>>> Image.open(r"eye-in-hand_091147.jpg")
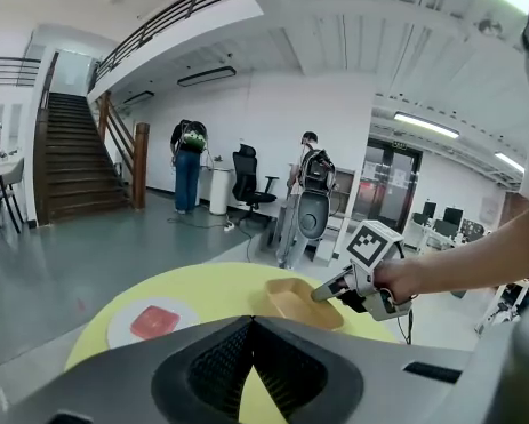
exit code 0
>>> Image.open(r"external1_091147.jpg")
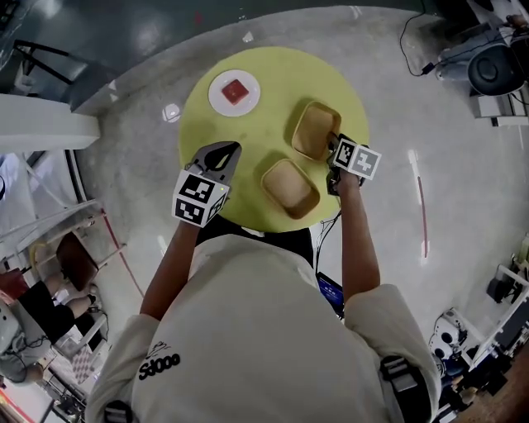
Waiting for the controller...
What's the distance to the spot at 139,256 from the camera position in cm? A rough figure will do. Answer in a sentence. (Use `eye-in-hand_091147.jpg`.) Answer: Looking through the camera, the spot at 139,256 is about 114 centimetres away.
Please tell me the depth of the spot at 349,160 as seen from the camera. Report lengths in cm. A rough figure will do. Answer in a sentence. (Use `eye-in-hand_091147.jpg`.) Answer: The spot at 349,160 has a depth from the camera of 238 centimetres.
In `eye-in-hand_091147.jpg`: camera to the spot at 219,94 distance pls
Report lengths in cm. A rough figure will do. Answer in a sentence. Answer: From the lens, the spot at 219,94 is about 298 centimetres away.
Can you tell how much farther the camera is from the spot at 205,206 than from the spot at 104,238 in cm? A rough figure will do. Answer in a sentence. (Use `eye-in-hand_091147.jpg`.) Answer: How much farther the spot at 205,206 is than the spot at 104,238 from the camera: 192 centimetres.
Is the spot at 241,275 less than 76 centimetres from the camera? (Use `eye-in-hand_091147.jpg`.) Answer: yes
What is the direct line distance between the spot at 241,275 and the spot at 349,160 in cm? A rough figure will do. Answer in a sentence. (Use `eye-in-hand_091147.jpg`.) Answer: Between the spot at 241,275 and the spot at 349,160, the distance is 253 centimetres.
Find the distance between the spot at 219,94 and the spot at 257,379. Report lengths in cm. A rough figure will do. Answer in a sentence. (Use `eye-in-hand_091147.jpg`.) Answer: The spot at 219,94 and the spot at 257,379 are 386 centimetres apart.
